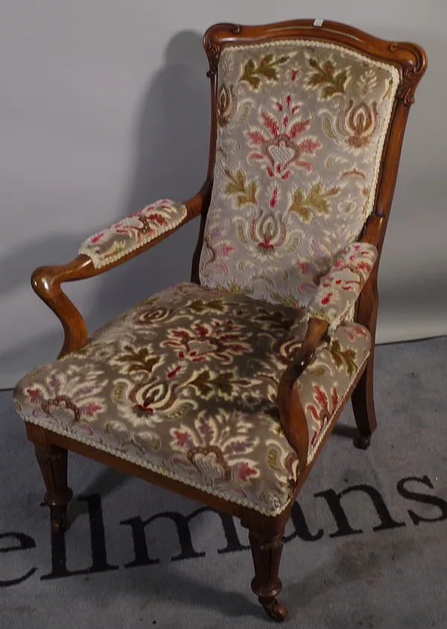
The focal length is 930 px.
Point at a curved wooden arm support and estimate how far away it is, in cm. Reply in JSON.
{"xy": [86, 269], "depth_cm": 182.3}
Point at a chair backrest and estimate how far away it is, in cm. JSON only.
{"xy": [299, 150], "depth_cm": 195.3}
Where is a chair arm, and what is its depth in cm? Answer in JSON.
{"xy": [325, 326], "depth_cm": 162.5}
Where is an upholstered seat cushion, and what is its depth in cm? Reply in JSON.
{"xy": [196, 390], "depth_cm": 172.6}
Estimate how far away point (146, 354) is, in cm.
181.8
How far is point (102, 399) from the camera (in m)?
1.730
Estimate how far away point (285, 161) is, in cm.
196.8
